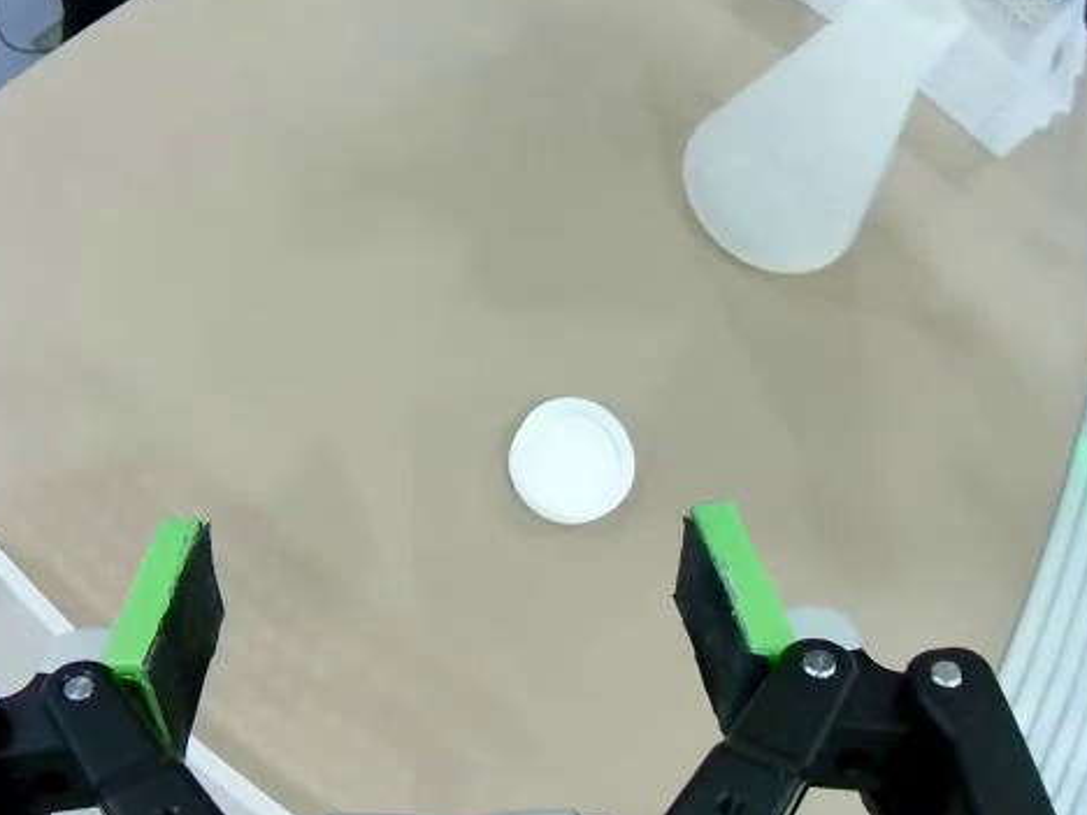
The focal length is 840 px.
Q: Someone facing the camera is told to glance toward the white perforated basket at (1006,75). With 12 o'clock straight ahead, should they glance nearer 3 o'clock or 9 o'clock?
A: 9 o'clock
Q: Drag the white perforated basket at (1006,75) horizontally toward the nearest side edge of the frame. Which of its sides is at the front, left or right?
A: right
